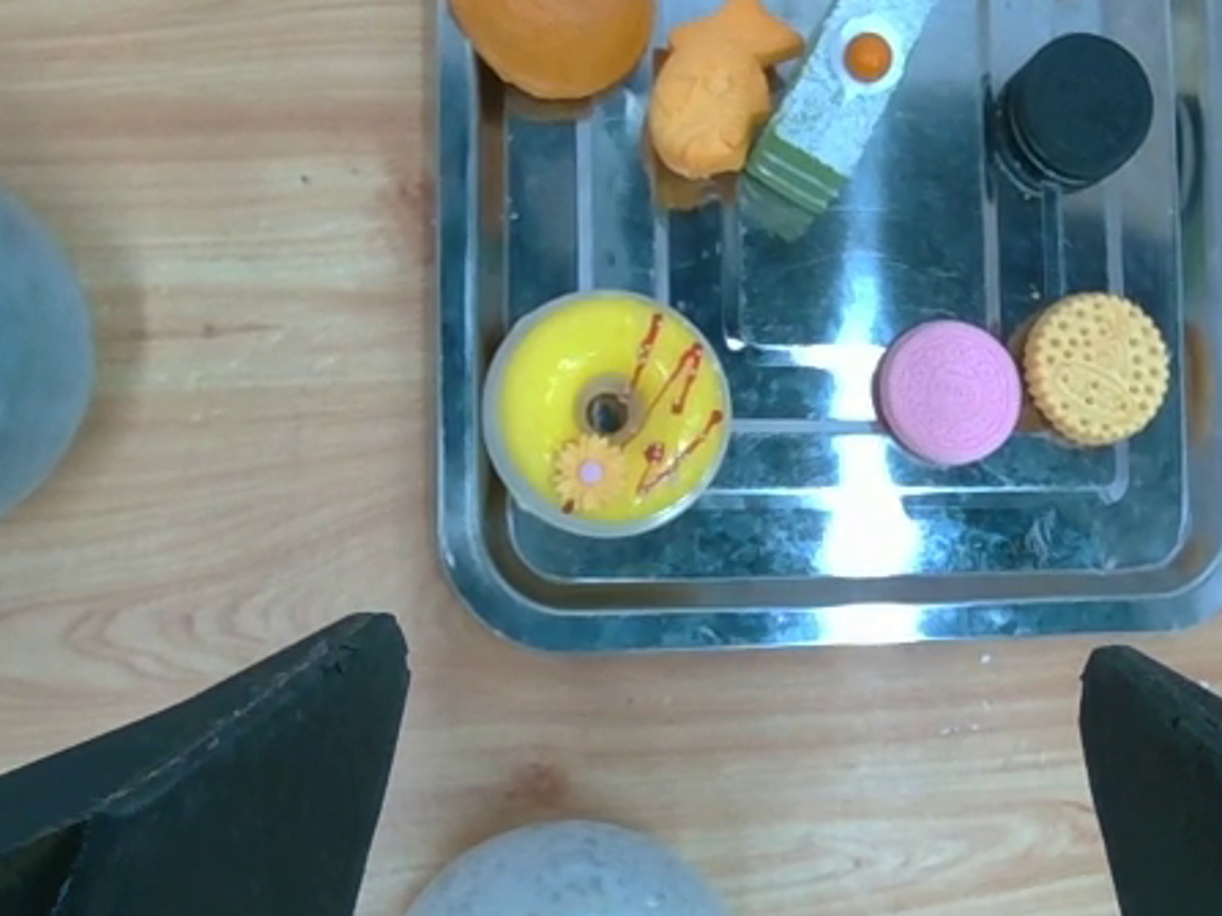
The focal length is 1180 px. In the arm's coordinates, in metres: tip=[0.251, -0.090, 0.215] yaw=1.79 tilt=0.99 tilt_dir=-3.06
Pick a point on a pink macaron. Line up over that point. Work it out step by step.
Pink macaron: pixel (944, 373)
Where the gripper would land: (607, 640)
Offset right in the image ≈ 0.100 m
Offset up in the image ≈ 0.084 m
Image right, in the arm's axes = (cos(yaw), sin(yaw)) = (cos(1.79), sin(1.79)) = (-0.217, 0.976)
Image up, in the arm's axes = (-sin(yaw), cos(yaw)) = (-0.976, -0.217)
Move = offset right × image right + offset up × image up = 0.100 × (-0.217, 0.976) + 0.084 × (-0.976, -0.217) = (-0.104, 0.079) m
Target = tip + move = (0.251, -0.090) + (-0.104, 0.079) = (0.147, -0.011) m
Length of the move = √((-0.104)² + 0.079²) = 0.131 m
Lined up already (within 0.02 m)? 0.131 ≥ 0.02, so no
